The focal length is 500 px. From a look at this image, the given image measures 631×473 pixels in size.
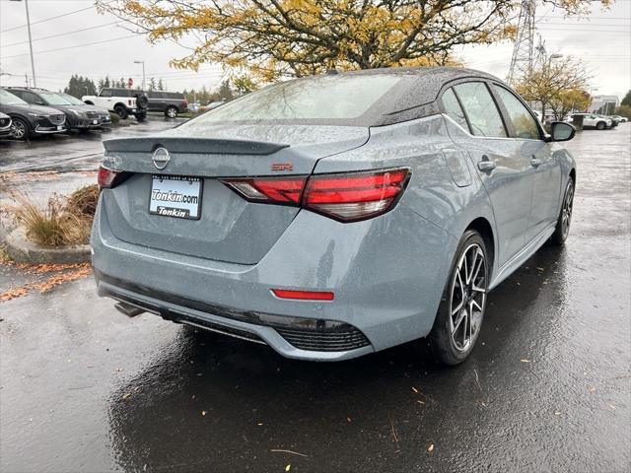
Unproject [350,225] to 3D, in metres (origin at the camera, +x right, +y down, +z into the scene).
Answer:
(0.14, -0.04, 1.99)

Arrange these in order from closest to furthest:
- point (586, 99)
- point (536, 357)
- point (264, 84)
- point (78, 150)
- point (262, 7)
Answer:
point (536, 357) → point (262, 7) → point (264, 84) → point (78, 150) → point (586, 99)

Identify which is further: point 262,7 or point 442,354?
point 262,7

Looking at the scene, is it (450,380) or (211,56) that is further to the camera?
(211,56)

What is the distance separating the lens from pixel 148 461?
2.08 metres

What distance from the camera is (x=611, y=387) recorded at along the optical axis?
2598 mm

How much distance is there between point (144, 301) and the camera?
242cm

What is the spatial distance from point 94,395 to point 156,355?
1.49 feet

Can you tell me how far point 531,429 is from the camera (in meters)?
2.26

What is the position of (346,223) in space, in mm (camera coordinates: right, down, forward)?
(123, -53, 1986)

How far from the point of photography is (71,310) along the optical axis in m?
3.57

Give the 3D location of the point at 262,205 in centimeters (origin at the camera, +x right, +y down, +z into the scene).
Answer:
(-22, -13, 205)

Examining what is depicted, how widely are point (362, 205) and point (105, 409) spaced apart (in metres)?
1.61

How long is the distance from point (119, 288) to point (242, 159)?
3.27 feet

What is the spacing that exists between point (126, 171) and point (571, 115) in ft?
172

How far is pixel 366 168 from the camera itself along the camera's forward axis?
2.02 metres

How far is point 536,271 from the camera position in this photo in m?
4.48

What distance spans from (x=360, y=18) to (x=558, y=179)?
361cm

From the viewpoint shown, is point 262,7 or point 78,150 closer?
point 262,7

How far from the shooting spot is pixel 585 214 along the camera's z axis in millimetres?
7051

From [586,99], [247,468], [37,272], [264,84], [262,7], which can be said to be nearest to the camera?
[247,468]

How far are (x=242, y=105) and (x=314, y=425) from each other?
1940 mm

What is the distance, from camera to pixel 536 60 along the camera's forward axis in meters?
50.1
